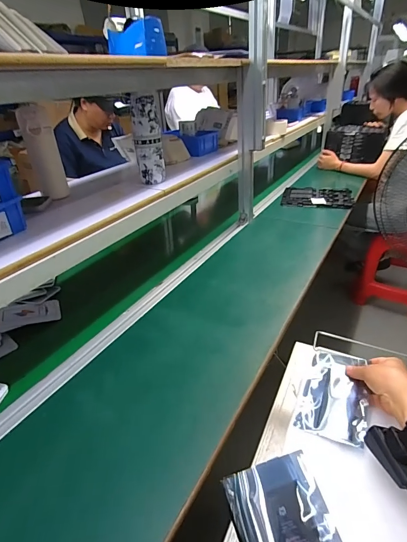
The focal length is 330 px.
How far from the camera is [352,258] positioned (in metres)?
1.771

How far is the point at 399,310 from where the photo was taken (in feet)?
5.662

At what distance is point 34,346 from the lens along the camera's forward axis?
26.14 inches

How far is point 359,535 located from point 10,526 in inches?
16.39

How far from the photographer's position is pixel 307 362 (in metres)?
0.627

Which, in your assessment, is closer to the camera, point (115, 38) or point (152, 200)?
point (152, 200)

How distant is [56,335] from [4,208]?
27.9 centimetres

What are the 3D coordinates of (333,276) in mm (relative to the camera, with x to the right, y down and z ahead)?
(719, 30, 1820)

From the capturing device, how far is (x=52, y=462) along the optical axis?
467 mm

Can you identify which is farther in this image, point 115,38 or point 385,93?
point 385,93

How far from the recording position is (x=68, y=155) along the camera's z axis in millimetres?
1446

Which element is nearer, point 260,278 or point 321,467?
point 321,467

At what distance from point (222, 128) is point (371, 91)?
79.1 centimetres

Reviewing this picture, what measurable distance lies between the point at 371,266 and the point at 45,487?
1764mm

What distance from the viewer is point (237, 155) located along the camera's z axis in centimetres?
104.4

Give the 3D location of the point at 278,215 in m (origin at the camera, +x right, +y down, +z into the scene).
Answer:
(0.271, -0.201, 1.185)

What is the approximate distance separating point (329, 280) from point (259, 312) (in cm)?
124.8

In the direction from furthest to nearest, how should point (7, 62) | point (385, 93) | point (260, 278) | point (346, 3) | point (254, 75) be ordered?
point (346, 3) > point (385, 93) > point (254, 75) > point (260, 278) > point (7, 62)

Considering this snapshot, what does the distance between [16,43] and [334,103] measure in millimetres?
1802

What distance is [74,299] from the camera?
2.666 feet

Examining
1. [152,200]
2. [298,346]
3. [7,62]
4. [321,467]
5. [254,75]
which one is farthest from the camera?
[254,75]

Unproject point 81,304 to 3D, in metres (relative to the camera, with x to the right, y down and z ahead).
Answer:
(-0.294, 0.082, 0.790)

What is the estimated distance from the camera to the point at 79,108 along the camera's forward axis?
1.469m
